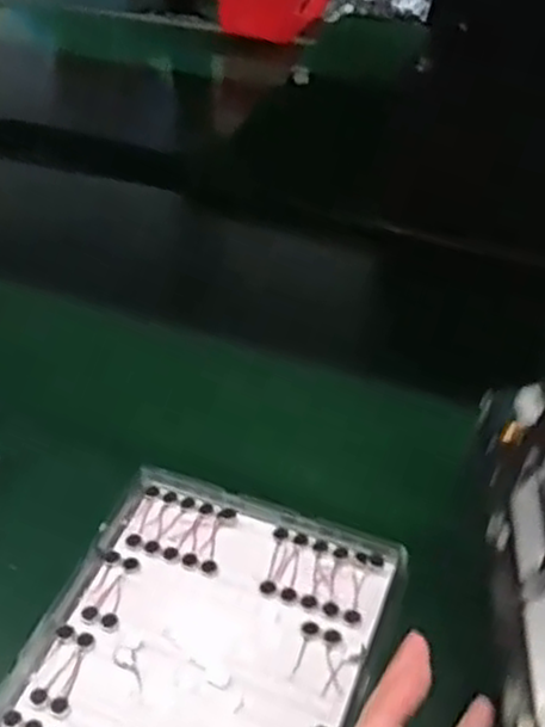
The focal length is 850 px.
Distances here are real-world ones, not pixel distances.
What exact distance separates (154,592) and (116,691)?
0.06 m

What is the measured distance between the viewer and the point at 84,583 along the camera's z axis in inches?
18.48

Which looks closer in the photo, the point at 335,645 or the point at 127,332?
the point at 335,645

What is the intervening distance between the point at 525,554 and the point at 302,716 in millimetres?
132

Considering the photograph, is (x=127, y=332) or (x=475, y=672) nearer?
(x=475, y=672)

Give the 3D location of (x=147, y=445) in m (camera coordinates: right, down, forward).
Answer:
(-0.100, 0.066, 0.676)

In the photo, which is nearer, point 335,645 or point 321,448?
point 335,645

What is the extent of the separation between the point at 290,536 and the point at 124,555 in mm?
96

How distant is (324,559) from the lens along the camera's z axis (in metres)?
0.48

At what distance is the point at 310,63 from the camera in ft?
3.08

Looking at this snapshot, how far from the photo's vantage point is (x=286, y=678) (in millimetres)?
433

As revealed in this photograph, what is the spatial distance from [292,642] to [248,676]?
1.15 inches

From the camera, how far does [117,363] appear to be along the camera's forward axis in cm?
66.2

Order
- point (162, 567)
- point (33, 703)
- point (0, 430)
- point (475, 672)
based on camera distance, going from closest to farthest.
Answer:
point (475, 672) → point (33, 703) → point (162, 567) → point (0, 430)

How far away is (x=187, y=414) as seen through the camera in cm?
68.8

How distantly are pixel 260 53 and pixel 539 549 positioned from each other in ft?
2.87

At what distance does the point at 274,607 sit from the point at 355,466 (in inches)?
10.16

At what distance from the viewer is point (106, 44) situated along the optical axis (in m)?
1.50

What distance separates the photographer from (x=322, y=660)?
43.8 cm

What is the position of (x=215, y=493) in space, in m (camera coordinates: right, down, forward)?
(-0.035, 0.079, 0.516)

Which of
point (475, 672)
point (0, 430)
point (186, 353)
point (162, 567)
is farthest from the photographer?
point (186, 353)

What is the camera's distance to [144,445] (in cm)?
67.5

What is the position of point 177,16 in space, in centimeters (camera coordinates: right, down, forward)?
(-12.6, -45.6, 111.6)
